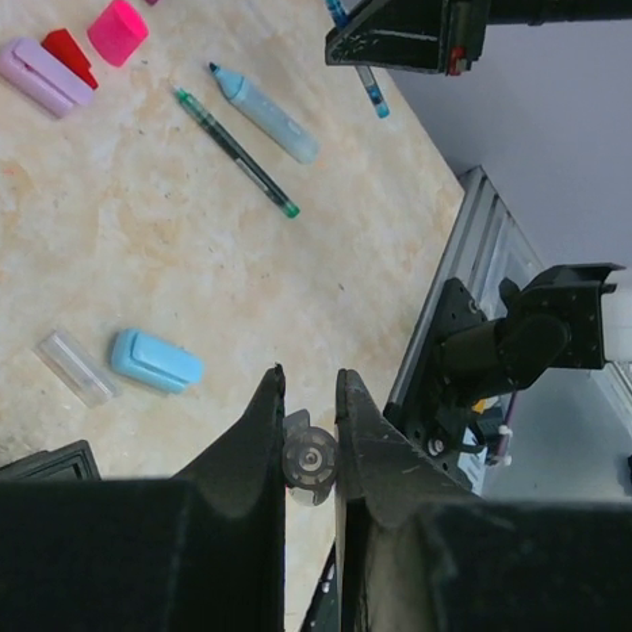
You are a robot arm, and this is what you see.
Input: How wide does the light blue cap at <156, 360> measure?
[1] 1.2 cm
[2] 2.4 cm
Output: 2
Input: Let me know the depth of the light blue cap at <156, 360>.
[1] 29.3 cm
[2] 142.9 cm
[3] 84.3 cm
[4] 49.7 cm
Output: 1
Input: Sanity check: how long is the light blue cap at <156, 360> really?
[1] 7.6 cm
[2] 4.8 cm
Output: 2
